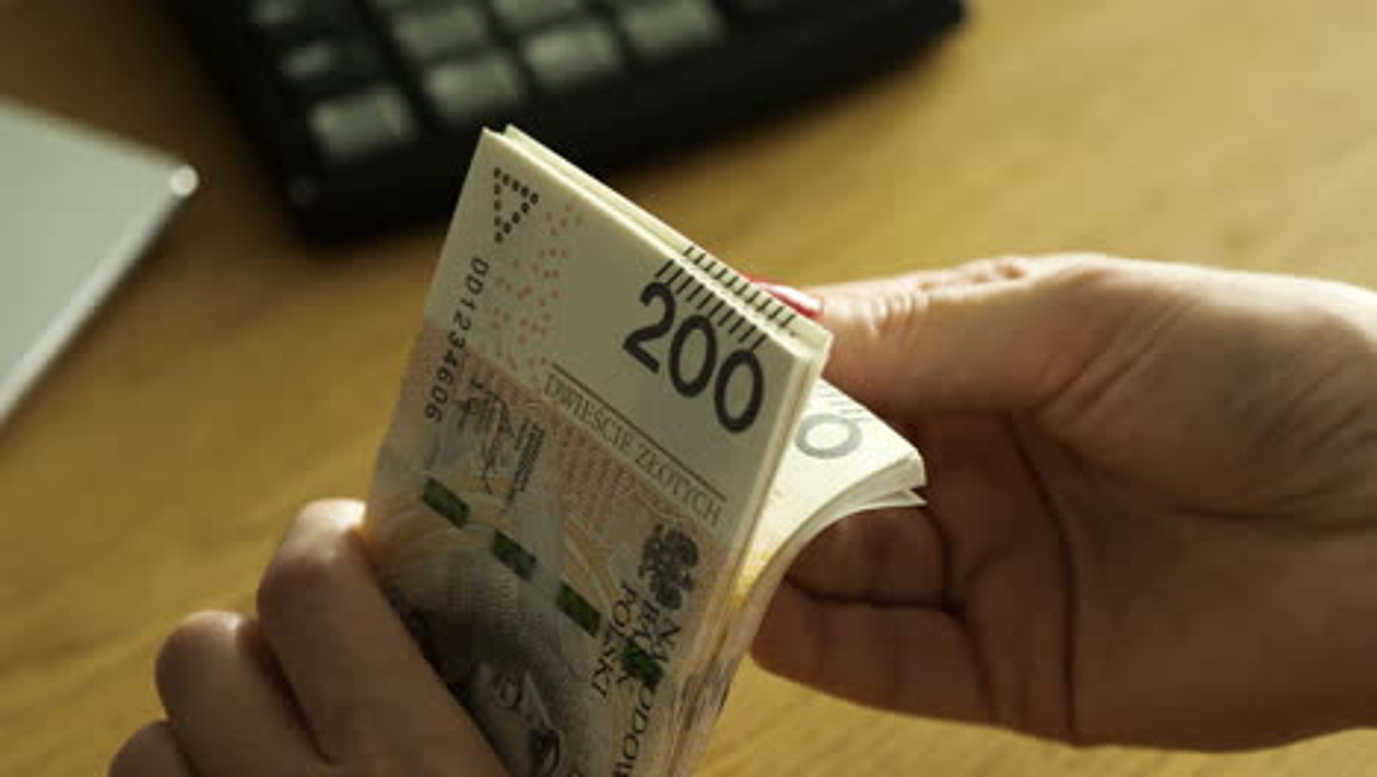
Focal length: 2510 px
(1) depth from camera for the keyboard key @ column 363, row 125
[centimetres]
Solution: It's roughly 42.2 centimeters from the lens.
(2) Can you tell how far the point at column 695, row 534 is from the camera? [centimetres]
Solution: Maybe 29.9 centimeters.
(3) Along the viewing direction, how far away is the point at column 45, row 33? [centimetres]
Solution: The camera is 45.2 centimeters from the point at column 45, row 33.
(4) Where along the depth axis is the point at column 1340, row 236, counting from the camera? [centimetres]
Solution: Depth: 42.2 centimeters.
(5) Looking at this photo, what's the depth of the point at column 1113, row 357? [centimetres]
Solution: Its depth is about 35.7 centimeters.
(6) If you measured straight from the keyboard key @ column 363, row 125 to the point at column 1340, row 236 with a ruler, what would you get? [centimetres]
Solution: Somewhere around 16.5 centimeters.
